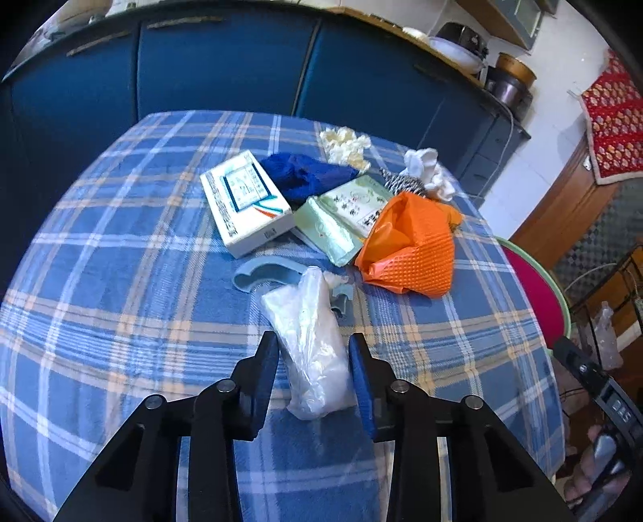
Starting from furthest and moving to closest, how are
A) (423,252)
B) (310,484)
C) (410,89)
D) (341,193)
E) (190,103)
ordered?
1. (410,89)
2. (190,103)
3. (341,193)
4. (423,252)
5. (310,484)

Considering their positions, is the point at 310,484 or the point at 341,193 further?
the point at 341,193

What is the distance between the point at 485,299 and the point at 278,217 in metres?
0.209

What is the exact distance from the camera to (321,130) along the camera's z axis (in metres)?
0.348

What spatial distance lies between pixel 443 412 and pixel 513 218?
1519 mm

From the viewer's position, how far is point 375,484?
0.320 ft

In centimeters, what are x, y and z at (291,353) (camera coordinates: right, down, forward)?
(-1.2, 3.8, 11.3)

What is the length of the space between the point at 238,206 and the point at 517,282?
0.332 metres

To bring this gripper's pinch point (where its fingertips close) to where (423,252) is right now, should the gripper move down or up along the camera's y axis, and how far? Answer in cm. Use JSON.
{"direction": "up", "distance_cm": 4.9}

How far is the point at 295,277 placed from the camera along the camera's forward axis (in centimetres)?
15.6

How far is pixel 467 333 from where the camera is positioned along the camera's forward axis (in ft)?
0.571

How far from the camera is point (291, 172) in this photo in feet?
0.664

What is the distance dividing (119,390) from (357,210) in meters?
0.208

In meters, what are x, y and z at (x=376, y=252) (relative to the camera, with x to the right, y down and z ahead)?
(0.039, -0.014, 0.157)

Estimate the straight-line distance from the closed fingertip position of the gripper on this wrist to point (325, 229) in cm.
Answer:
8.0

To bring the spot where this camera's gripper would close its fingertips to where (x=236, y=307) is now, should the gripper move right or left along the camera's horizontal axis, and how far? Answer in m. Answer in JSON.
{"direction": "left", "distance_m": 0.048}

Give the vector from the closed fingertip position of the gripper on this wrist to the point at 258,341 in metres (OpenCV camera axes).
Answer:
(-0.033, 0.004, 0.006)

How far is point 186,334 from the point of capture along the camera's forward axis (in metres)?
0.127

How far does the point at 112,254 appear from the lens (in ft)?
0.463

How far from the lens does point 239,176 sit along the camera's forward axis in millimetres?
178

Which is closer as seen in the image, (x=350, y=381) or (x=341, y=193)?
(x=350, y=381)

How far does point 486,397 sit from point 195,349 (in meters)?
0.207

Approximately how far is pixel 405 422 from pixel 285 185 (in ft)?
0.638

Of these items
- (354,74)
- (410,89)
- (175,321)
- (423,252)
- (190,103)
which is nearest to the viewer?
(175,321)

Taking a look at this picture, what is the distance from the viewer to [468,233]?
271 mm

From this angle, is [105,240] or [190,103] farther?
[190,103]

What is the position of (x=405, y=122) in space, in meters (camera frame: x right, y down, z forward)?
(0.283, -0.478, 0.636)
